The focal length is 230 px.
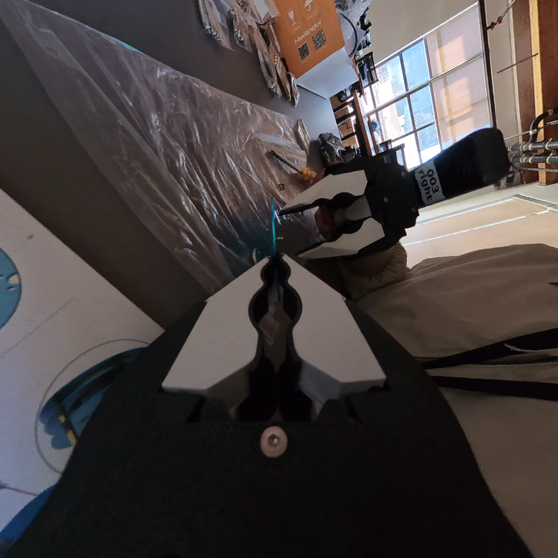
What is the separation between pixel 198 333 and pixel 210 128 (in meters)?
0.164

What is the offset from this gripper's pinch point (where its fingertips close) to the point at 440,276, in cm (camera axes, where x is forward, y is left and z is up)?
(18.0, -22.9, -1.0)

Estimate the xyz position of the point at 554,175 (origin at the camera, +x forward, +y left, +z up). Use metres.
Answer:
(3.914, -4.613, 1.732)

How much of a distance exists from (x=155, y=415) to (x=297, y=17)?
49.6cm

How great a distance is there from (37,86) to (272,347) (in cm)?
18.6

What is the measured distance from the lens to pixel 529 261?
301 mm

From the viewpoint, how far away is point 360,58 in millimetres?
2406

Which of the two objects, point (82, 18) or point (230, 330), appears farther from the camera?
point (82, 18)

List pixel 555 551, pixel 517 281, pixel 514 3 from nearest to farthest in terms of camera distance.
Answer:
pixel 555 551 → pixel 517 281 → pixel 514 3

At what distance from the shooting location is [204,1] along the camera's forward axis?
0.194 meters

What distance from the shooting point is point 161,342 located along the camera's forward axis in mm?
77

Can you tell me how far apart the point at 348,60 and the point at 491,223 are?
470.0 cm

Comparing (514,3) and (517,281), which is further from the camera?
(514,3)

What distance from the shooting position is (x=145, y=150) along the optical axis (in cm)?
12.4

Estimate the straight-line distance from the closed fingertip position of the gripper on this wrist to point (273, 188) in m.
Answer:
0.126

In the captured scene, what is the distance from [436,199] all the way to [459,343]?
16.0cm

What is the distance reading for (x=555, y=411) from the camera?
0.623 ft

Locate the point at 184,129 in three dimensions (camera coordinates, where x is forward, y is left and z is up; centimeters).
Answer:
(15.3, 6.2, 9.8)

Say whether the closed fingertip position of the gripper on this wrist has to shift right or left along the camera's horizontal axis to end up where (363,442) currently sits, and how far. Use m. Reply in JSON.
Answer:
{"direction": "right", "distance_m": 0.018}

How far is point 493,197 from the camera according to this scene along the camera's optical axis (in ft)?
15.210

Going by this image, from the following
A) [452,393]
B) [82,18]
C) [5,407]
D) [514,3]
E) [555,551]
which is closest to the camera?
[5,407]

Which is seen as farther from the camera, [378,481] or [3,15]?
[3,15]

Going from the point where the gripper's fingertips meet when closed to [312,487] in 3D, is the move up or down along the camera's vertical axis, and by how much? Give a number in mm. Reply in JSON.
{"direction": "down", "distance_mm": 53}

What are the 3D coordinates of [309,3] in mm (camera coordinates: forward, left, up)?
(322, -43, 379)

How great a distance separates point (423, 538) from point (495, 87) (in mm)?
6854

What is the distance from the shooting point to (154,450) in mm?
48

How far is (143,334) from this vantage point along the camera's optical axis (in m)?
0.106
